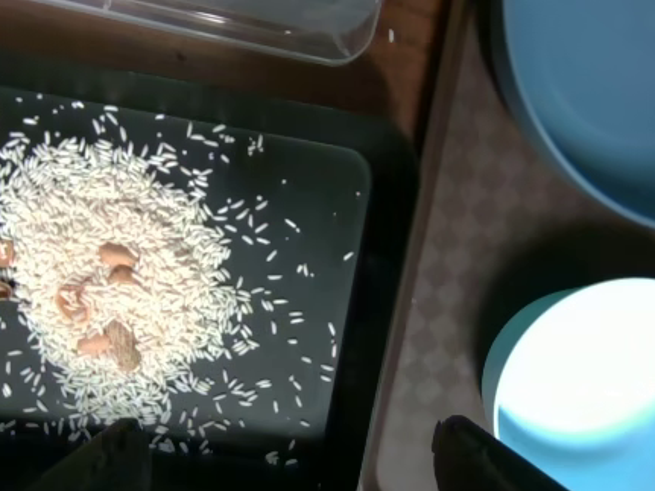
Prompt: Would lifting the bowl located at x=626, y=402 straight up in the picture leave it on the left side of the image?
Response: no

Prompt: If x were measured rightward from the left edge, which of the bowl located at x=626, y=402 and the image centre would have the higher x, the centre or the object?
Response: the object

